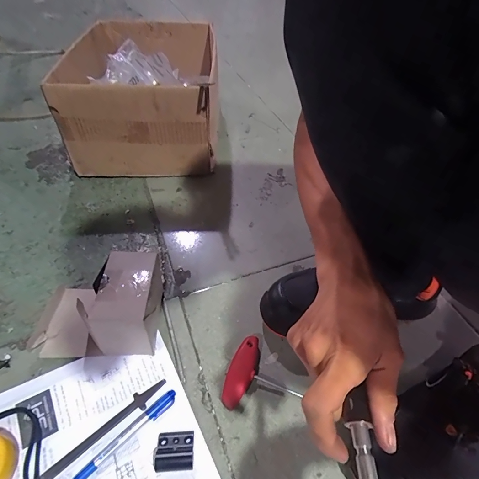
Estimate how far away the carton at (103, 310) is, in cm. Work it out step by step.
Edge pixels: (29, 337), (156, 337)
Actual size ≈ 17.3 cm
Apparent size = 156 - 29 = 127 px
Focal length ≈ 320 px
Distance = focal length · actual size / apparent size = 320 · 17.3 / 127 = 43.6 cm
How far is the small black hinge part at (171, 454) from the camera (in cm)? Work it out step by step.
Edge pixels: (173, 432), (173, 471)
Actual size ≈ 4.4 cm
Apparent size = 471 - 432 = 39 px
Distance = focal length · actual size / apparent size = 320 · 4.4 / 39 = 36.1 cm
